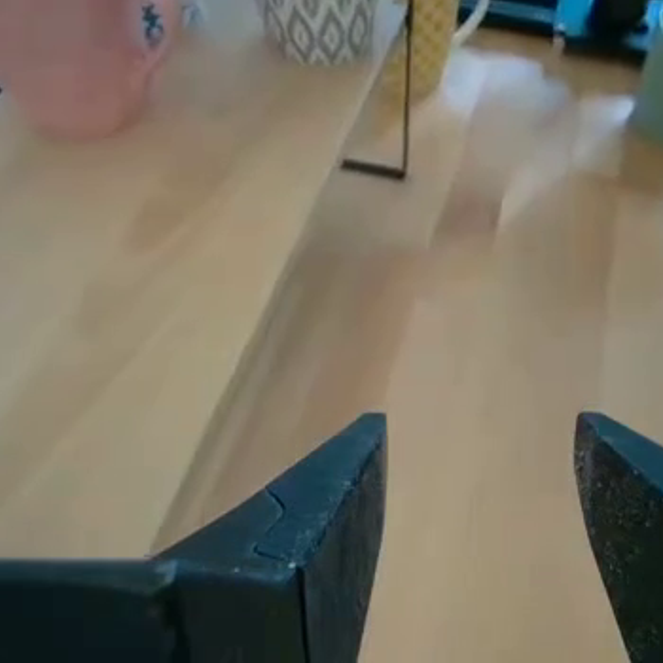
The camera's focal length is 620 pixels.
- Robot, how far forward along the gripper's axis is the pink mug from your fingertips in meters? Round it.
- Looks like 0.20 meters.
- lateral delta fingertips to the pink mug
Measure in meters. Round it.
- 0.17 meters to the left, approximately.
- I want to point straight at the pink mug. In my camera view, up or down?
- Camera frame says up.
